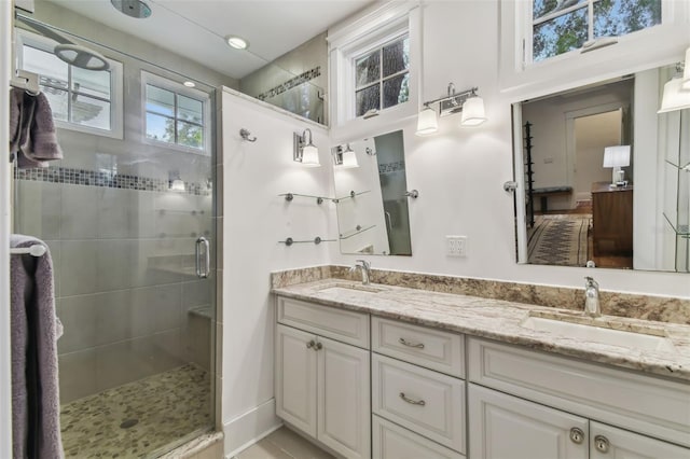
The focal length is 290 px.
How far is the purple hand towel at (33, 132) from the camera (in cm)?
67.3
